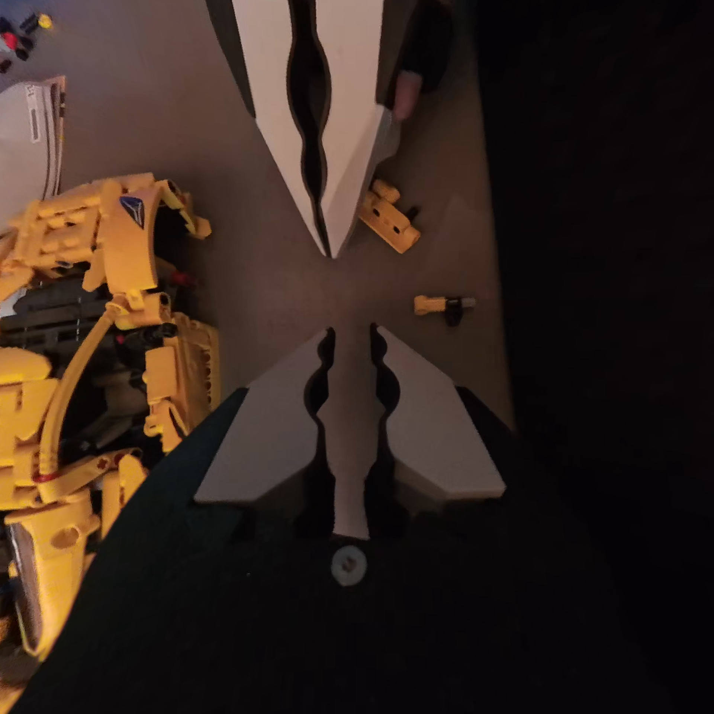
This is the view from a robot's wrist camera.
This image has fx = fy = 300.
How far back from the lens is the black pin located at 440,305?
Around 15.4 centimetres.
How far into the scene is the spot at 376,532, counting from the camera?
I'd estimate 15.2 centimetres.
9.4 centimetres — is the spot at 142,1 closer than that to the camera? Write 1 for yes and 0 for no.
0
